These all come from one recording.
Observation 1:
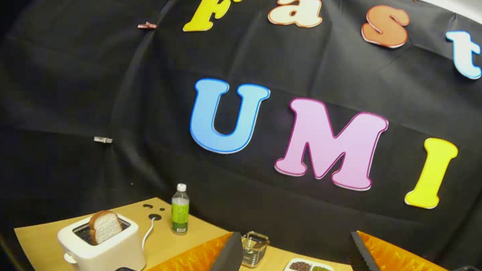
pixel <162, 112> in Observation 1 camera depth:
101.5cm
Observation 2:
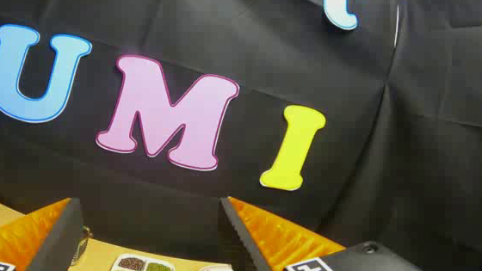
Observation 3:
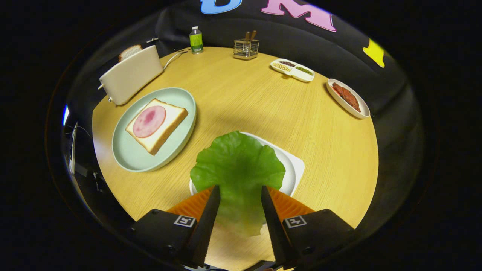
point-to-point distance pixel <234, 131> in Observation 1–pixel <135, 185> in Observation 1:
67.1cm
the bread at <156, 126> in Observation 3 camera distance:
17.9cm
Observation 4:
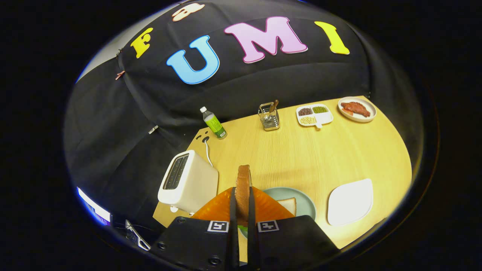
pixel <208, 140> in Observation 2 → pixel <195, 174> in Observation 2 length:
11.5cm
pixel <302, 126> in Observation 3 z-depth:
23.1cm
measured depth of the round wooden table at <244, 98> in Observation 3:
26.3cm
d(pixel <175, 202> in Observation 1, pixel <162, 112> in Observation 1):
51.5cm
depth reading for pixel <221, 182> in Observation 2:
80.9cm
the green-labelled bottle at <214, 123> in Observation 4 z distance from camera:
59.9cm
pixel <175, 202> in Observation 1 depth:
70.2cm
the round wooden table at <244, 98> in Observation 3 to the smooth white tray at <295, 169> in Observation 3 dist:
20.0cm
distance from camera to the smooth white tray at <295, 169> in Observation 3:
17.6cm
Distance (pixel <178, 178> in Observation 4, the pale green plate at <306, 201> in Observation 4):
34.2cm
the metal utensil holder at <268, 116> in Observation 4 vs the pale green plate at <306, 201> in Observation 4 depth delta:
25.7cm
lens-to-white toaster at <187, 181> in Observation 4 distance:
27.5cm
